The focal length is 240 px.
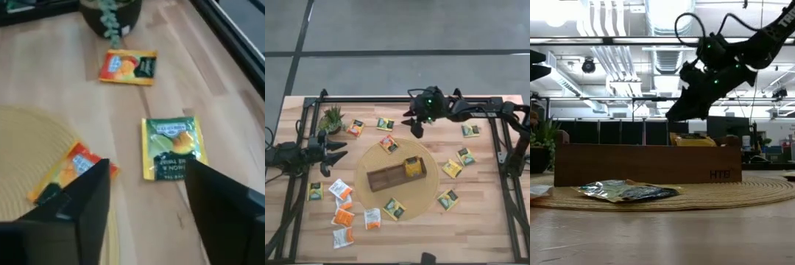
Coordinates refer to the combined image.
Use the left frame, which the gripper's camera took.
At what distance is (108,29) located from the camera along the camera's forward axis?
349mm

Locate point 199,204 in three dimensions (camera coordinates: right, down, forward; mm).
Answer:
(25, 27, 90)

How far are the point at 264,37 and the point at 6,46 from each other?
183.6cm

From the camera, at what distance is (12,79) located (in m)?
0.352

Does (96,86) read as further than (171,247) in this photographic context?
Yes

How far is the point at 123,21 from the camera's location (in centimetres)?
34.8

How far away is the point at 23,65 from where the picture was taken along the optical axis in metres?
0.370

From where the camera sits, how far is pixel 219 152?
9.88 inches

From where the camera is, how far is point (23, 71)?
36.0 cm

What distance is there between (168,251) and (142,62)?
246mm

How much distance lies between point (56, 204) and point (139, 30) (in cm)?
38.3

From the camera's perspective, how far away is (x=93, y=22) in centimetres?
35.8

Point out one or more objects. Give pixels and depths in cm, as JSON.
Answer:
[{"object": "yellow-green sachet", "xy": [171, 147], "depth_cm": 25.6}]

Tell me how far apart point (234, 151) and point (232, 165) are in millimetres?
18

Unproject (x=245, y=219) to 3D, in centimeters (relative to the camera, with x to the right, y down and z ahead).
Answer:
(2.9, 2.2, 6.2)

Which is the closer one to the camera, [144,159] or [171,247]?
[171,247]

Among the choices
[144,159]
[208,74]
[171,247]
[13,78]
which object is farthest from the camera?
[13,78]

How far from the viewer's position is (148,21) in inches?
16.10
